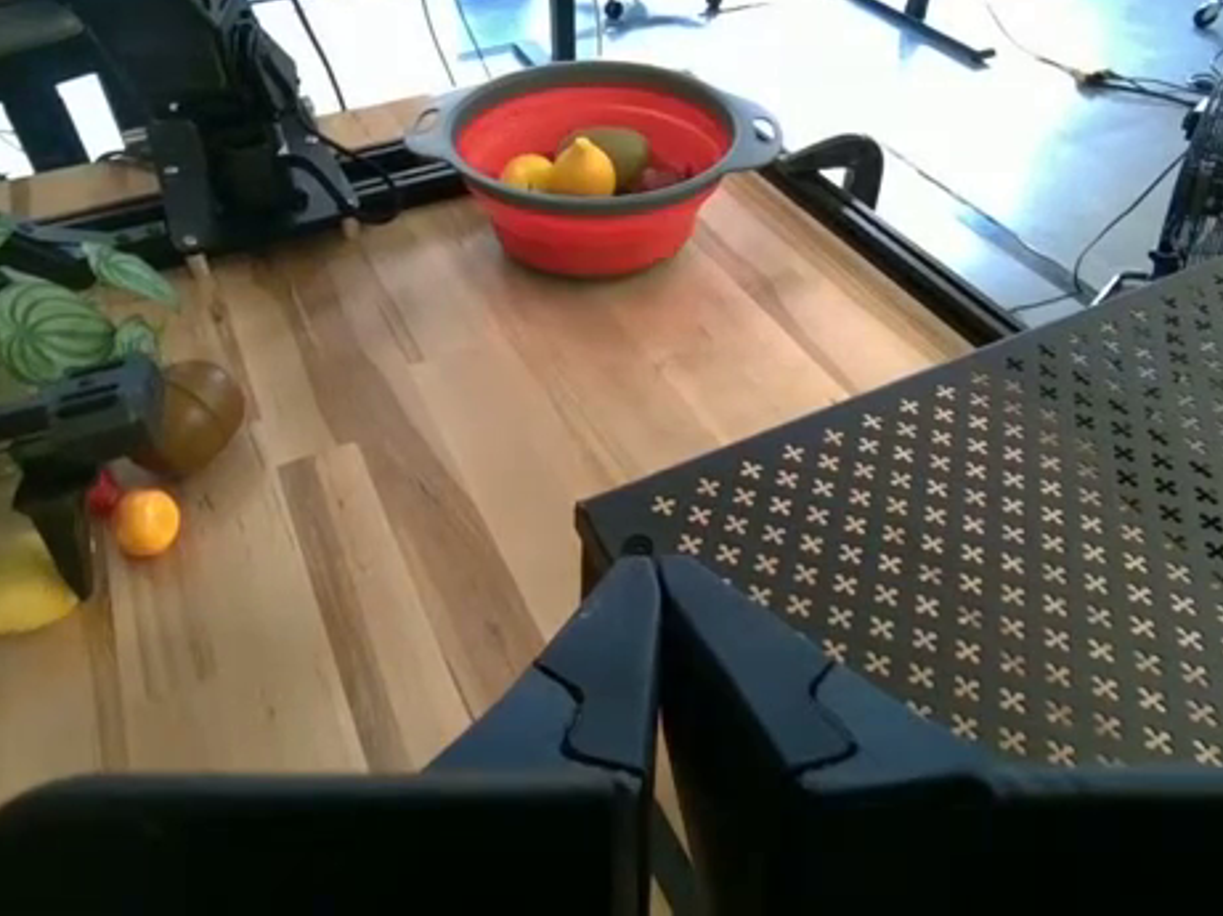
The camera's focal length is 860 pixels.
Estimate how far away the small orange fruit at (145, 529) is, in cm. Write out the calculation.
Physical size ≈ 3.2 cm
Edges: (145, 489), (145, 556)
Size in pixels = 556 - 489 = 67 px
Distance from the camera = focal length · physical size / size in pixels = 860 · 3.2 / 67 = 41.1 cm
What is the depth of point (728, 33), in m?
3.301
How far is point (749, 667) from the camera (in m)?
0.074
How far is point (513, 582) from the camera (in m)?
0.411
